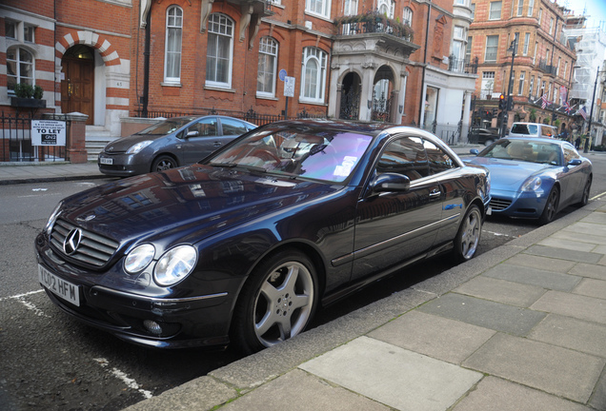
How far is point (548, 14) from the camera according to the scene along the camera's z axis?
5853cm

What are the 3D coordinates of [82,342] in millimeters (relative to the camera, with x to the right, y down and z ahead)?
(-1452, 906, 3432)

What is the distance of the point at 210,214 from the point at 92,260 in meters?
0.74

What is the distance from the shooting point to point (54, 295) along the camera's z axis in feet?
10.8

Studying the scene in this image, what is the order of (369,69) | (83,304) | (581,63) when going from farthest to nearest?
1. (581,63)
2. (369,69)
3. (83,304)

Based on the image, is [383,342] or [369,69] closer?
[383,342]

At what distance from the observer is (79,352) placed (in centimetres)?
331

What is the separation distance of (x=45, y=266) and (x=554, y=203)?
326 inches

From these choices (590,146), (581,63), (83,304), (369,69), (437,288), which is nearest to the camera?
(83,304)

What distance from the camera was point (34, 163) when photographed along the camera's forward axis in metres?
13.7

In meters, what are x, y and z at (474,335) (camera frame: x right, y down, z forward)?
(1.15, 0.87, 3.50)

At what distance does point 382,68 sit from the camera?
28641 mm

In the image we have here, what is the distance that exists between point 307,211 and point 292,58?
21.7 metres

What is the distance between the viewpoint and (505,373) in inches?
116

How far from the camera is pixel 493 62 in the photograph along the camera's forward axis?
187ft

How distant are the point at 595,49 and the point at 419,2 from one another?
56573 mm

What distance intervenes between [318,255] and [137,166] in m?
8.54

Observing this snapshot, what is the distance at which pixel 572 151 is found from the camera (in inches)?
407

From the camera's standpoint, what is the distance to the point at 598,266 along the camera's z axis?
5.62 meters

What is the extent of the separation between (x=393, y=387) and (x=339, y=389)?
0.29 m

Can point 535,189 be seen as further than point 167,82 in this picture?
No

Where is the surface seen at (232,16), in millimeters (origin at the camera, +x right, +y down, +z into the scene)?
(-2722, -7351, 20266)

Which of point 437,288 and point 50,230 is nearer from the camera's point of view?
point 50,230
